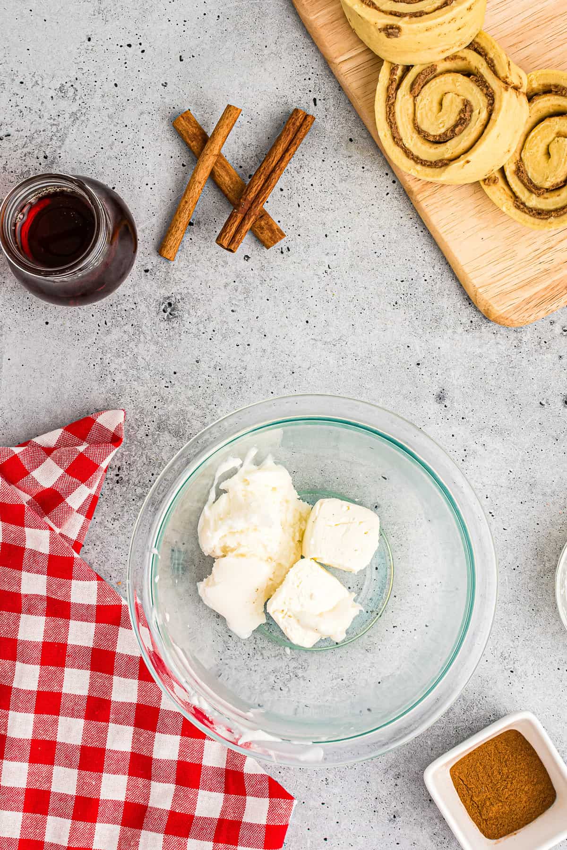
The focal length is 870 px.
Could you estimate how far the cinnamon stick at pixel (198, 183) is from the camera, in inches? About 18.2 inches
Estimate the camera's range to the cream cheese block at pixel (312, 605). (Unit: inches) About 17.0 inches
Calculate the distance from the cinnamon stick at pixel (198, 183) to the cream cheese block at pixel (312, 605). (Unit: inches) About 9.0 inches
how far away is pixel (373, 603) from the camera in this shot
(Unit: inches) About 18.3 inches
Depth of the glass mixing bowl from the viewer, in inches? About 18.3 inches
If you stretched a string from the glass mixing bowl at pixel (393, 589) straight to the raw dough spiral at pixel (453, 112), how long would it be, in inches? About 9.8 inches
